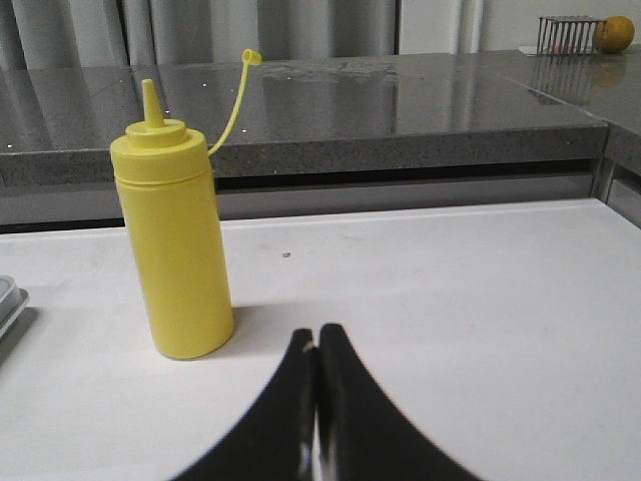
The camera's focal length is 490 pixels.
Is the spot at (480, 466) at less than 5 inches from the camera? True or false? False
How much more remote from the camera is the spot at (125, 66) than the spot at (73, 189) in inches? Answer in a sentence. My estimate is 19.8 inches.
When you look at this photo, can you tell me which of the two, the spot at (324, 173) or the spot at (254, 438), is positioned farther away from the camera that took it? Answer in a sentence. The spot at (324, 173) is further away.
Distance of the spot at (354, 27) from camera < 20 inches? True or false? False
How far away from the viewer does the spot at (559, 15) sit in inches? Tell me briefly. Looks like 43.9 inches.
Using depth, how far is the spot at (324, 173) from the spot at (73, 189) in inches? Tell me briefly. About 11.3 inches.
